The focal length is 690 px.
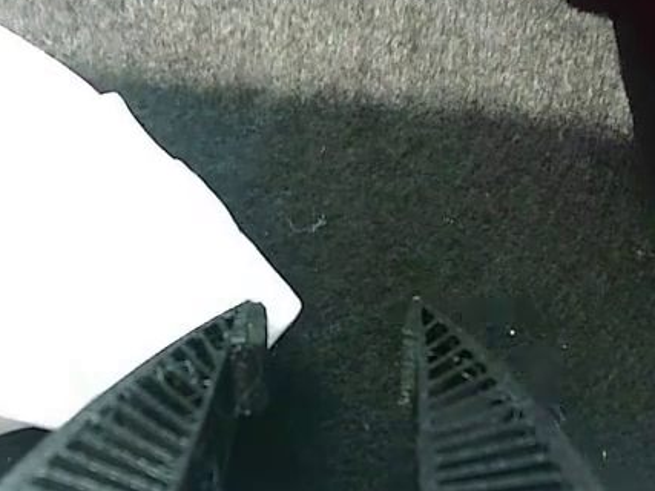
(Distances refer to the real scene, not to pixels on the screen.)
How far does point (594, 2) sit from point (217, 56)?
96 mm

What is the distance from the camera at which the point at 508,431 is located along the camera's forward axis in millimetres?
100

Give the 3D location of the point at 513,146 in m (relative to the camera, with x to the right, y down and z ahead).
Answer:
(0.045, -0.024, 0.173)

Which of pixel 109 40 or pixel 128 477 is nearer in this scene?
pixel 128 477

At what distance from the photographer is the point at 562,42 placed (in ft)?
0.582

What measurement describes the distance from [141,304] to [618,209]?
115mm

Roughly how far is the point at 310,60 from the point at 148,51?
4.0 cm

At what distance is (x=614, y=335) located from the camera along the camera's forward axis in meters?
0.170

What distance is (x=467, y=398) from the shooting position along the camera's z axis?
10.8 cm

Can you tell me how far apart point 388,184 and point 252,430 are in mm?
66

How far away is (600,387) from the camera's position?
16.8 centimetres

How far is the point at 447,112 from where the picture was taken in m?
0.173

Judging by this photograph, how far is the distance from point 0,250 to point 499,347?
0.375 feet

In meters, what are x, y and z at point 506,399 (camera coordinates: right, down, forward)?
(0.026, 0.023, 0.107)

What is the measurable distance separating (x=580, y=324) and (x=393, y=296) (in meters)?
0.044

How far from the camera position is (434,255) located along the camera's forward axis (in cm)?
16.9

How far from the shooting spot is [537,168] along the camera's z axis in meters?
0.173

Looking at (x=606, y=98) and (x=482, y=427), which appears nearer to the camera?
(x=482, y=427)

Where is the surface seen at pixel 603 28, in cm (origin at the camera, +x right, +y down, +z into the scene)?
(6.9, -5.5, 17.8)

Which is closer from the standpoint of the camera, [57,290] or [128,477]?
[128,477]

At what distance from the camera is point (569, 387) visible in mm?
167
